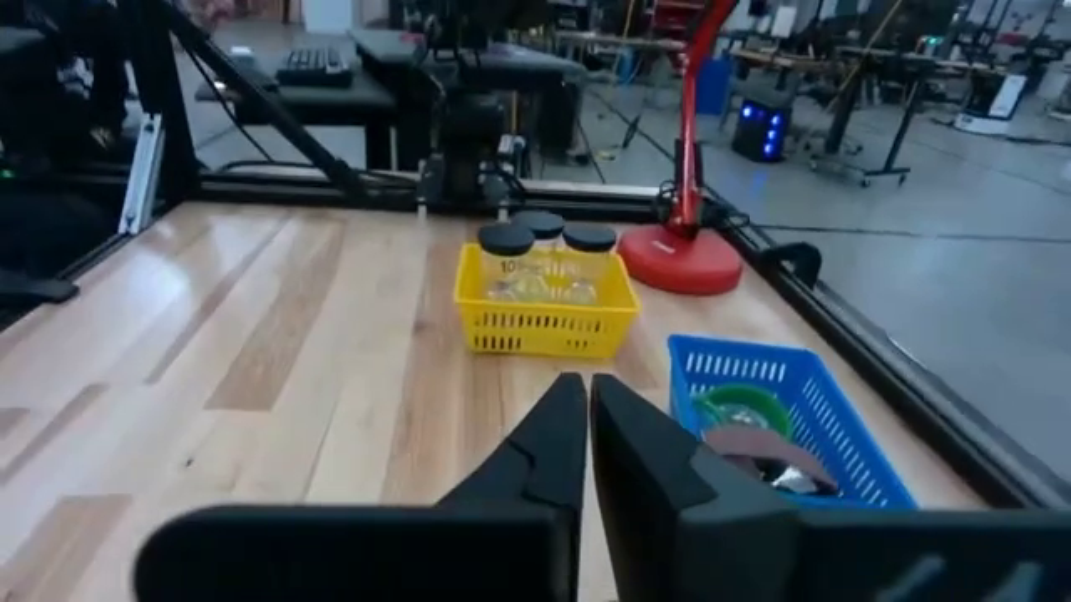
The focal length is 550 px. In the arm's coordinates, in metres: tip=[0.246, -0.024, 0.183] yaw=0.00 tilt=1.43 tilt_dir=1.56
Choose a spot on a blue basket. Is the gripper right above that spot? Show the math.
Blue basket: pixel (715, 362)
Going straight down, the gripper lands: below the image
Offset right in the image ≈ 0.142 m
Offset up in the image ≈ 0.256 m
Image right, in the arm's axes = (cos(yaw), sin(yaw)) = (cos(0.00), sin(0.00)) = (1.000, 0.000)
Image up, in the arm's axes = (-sin(yaw), cos(yaw)) = (0.000, 1.000)
Move = offset right · image right + offset up · image up = 0.142 · (1.000, 0.000) + 0.256 · (0.000, 1.000) = (0.142, 0.256) m
Goal = tip + move = (0.246, -0.024) + (0.142, 0.256) = (0.388, 0.232) m
Distance to move = √(0.142² + 0.256²) = 0.293 m
Lined up (within 0.02 m)? 0.293 ≥ 0.02, so no
